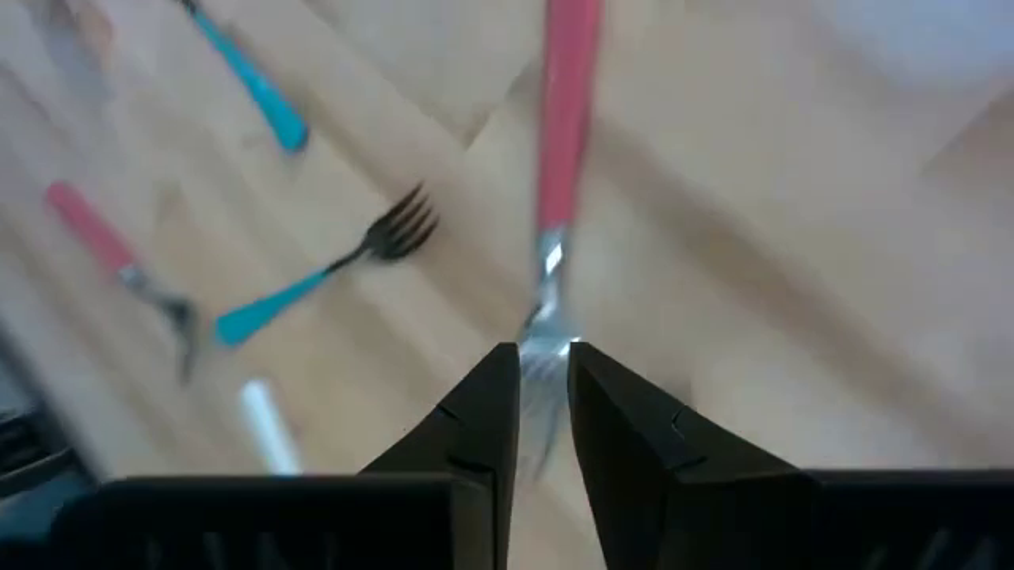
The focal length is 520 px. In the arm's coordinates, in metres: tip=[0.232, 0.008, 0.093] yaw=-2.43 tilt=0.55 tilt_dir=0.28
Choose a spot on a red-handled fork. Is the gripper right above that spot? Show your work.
Red-handled fork: at (558, 119)
Going straight down, the gripper lands at: (658, 302)
Gap right in the image: about -0.037 m
Gap up in the image: about 0.066 m
Image right, in the arm's axes = (cos(yaw), sin(yaw)) = (cos(-2.43), sin(-2.43)) = (-0.757, -0.653)
Image up, in the arm's axes = (-sin(yaw), cos(yaw)) = (0.653, -0.757)
Move = gap right * image right + gap up * image up = -0.037 * (-0.757, -0.653) + 0.066 * (0.653, -0.757) = (0.071, -0.026) m
Target = tip + move = (0.232, 0.008) + (0.071, -0.026) = (0.303, -0.018) m
Length of the move = sqrt(0.071^2 + (-0.026)^2) = 0.076 m
Lined up (within 0.02 m)? 0.076 >= 0.02, so no
